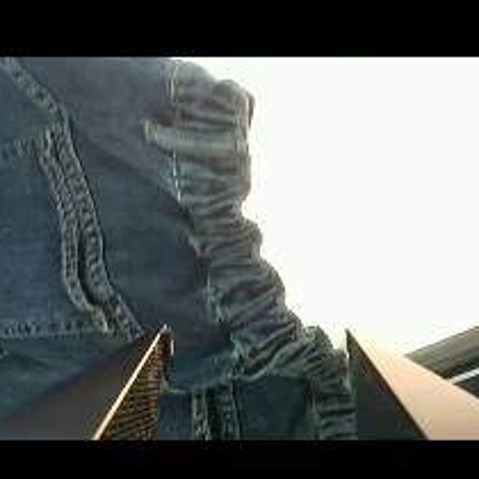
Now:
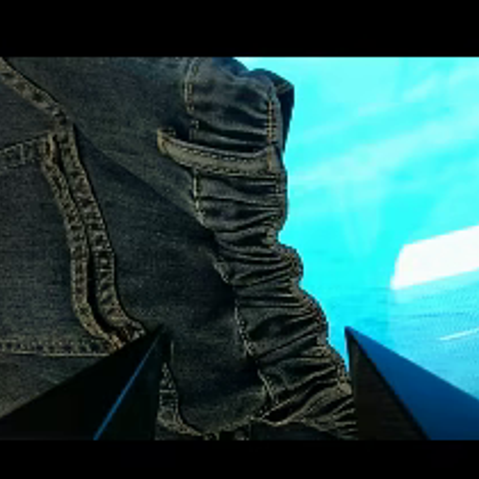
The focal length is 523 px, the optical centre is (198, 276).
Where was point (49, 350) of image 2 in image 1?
[36, 331]
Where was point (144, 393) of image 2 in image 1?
on the gripper
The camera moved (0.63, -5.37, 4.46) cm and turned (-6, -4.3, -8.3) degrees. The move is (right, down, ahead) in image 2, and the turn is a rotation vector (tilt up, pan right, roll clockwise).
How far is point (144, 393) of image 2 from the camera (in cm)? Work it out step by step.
In image 1: it moves with the camera, so can't triangulate
Depth ~ 14.2 cm
